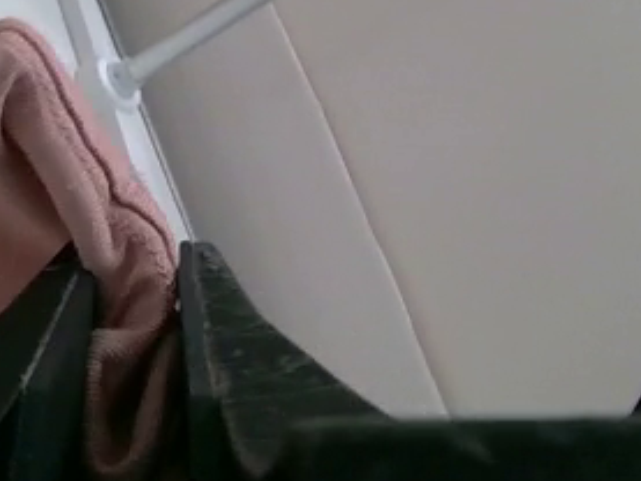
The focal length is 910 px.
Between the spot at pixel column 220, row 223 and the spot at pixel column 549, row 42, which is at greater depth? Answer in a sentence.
Of the two, the spot at pixel column 220, row 223 and the spot at pixel column 549, row 42, the farther is the spot at pixel column 220, row 223.
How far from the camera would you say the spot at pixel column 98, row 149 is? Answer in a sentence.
The distance between the lens and the spot at pixel column 98, row 149 is 0.13m.
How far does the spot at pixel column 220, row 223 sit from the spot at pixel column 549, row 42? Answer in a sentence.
The segment joining the spot at pixel column 549, row 42 and the spot at pixel column 220, row 223 has a length of 0.35m.
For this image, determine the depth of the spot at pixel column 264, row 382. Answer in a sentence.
From the lens, the spot at pixel column 264, row 382 is about 0.09m away.
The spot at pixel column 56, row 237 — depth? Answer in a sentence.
The range from the camera to the spot at pixel column 56, row 237 is 0.14m.
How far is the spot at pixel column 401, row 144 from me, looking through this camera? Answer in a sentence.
The distance from the camera to the spot at pixel column 401, row 144 comes out to 0.84m.
